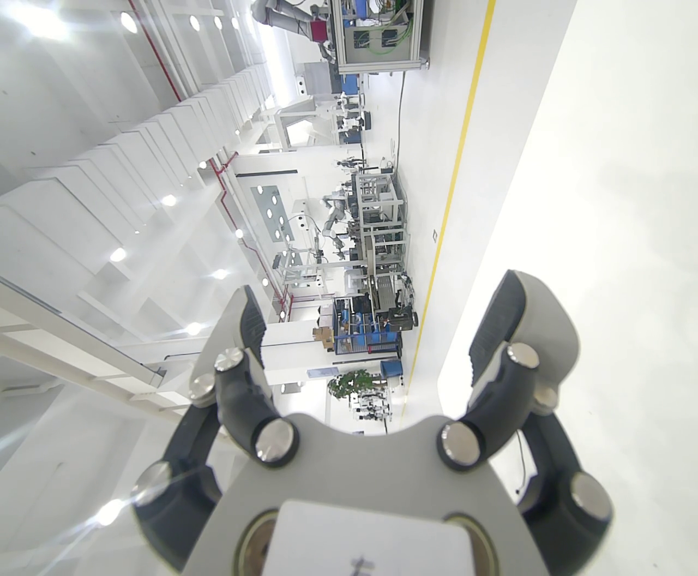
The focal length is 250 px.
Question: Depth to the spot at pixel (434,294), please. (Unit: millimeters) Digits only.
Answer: 3114

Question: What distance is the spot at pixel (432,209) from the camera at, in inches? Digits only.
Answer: 112.5

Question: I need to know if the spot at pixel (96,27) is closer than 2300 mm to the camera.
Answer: no

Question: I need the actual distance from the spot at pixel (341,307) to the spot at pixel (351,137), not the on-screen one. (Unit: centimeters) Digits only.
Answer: 413.9

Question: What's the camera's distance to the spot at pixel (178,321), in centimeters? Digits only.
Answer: 471.1

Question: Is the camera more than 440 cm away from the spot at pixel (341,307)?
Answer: yes

